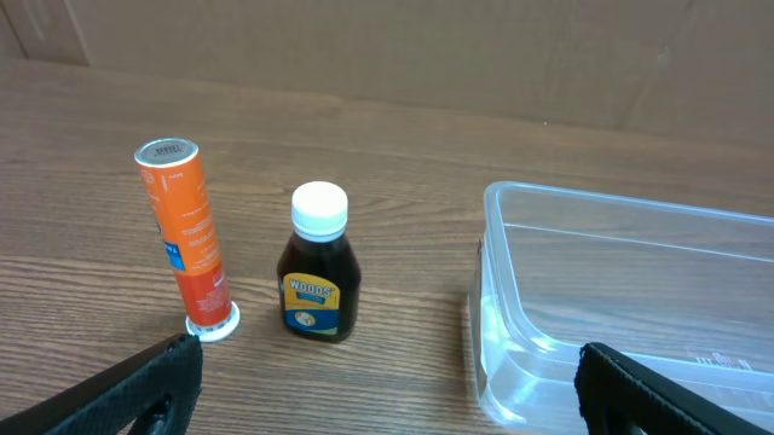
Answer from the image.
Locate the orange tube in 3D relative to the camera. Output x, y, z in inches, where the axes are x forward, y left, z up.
7.8, 4.1, -0.4
